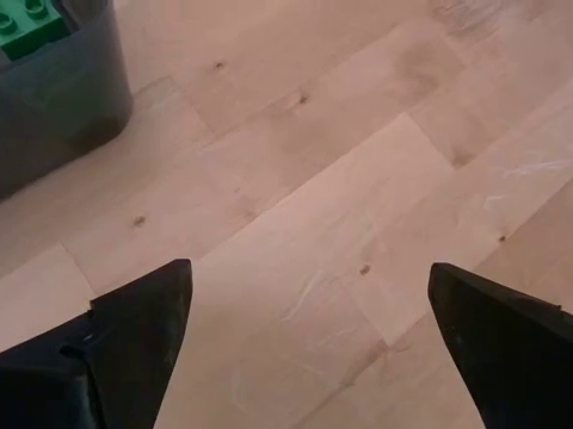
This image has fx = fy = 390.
(1) lateral/vertical alignment correction for the green block seen at 25,25
[centimeters] Roughly is fine.
Solution: 13 to the left and 8 up
(2) What distance separates the green block seen at 25,25 from the camera (centimeters)? Roughly is fine.
Solution: 18
